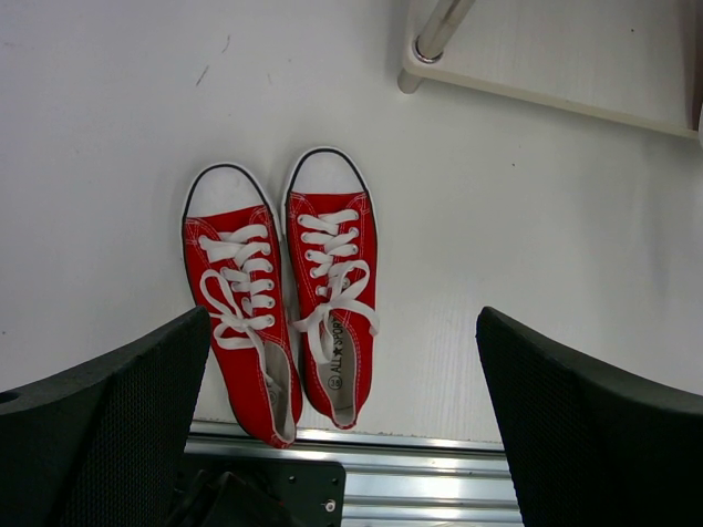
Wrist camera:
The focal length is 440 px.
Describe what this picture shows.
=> A pair of red canvas sneakers with white laces and toe caps sits between two dark gripper fingers, with part of a pale shelf on a metal post at the top right.
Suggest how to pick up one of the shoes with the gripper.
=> Grip it gently by the edge of its opening, keeping the fingers clear of the laces.
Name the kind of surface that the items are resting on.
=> A smooth, whitish flat surface
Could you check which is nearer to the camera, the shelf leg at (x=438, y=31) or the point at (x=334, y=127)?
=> shelf leg at (x=438, y=31)
